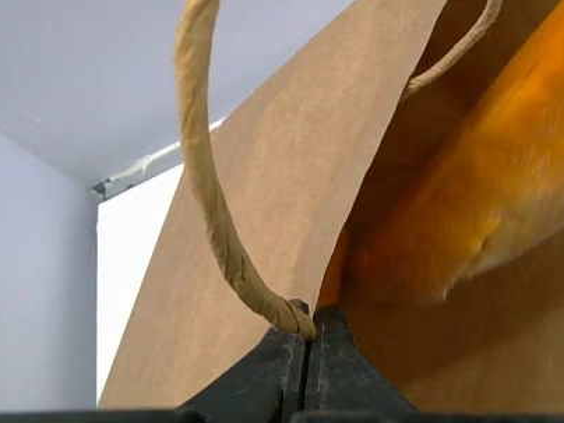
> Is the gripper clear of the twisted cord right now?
No, the cord runs down to the tips of the gripper.
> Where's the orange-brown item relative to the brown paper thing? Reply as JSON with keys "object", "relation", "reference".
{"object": "orange-brown item", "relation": "in", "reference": "brown paper bag"}
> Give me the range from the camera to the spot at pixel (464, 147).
17.5 cm
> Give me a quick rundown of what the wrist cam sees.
Close-up of an open brown paper bag with twisted paper handles, one of them at the dark gripper tips. A shiny orange-brown item sits inside on the right. Pale walls or ceiling and a bright white panel are in the background.
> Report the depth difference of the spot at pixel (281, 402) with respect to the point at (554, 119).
-7.8 cm
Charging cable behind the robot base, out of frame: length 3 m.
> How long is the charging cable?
3 m
